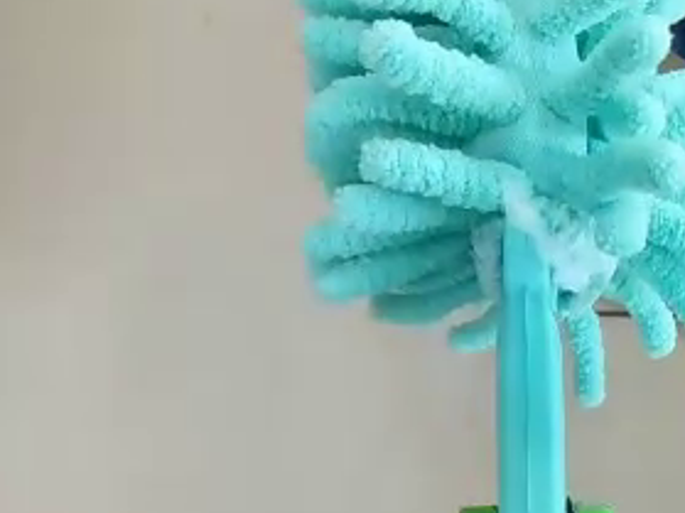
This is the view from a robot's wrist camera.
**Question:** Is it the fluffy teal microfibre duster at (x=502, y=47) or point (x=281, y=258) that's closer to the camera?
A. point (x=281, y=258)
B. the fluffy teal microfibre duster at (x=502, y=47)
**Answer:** B.

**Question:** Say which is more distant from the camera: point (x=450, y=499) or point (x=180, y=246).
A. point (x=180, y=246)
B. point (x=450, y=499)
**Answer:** B.

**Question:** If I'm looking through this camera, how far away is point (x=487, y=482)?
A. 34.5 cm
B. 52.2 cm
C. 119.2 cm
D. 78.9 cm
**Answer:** B.

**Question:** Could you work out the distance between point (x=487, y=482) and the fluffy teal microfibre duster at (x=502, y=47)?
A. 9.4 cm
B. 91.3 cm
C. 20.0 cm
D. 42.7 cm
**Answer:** D.

